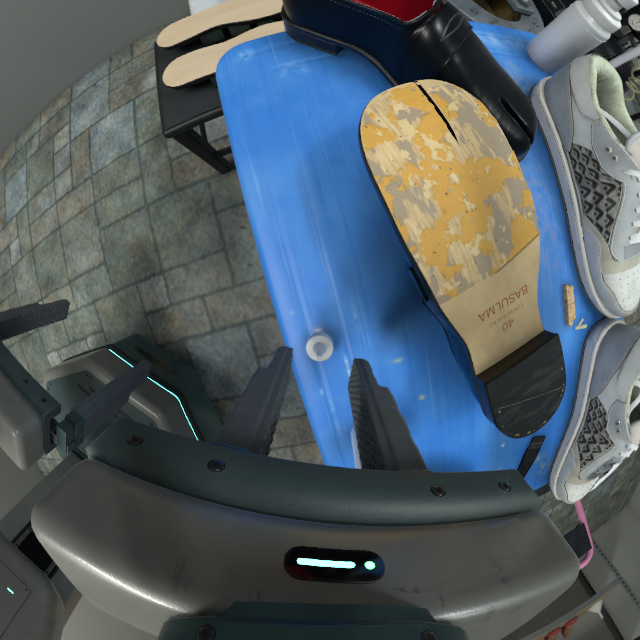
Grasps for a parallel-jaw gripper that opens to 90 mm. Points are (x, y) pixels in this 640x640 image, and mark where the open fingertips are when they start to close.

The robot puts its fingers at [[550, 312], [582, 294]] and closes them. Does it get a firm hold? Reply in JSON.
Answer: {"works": false, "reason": "blocked"}

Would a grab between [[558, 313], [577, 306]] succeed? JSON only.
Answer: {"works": true}

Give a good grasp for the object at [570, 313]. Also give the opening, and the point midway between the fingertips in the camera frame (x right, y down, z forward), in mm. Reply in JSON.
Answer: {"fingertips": [[557, 314], [576, 299]], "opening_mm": 38, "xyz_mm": [277, -15, 245]}

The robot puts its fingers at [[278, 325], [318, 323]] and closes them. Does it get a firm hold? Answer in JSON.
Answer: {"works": false, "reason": "misses"}

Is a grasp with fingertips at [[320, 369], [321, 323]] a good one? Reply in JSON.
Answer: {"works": true}

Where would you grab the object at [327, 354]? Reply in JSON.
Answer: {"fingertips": [[294, 345], [345, 348]]}

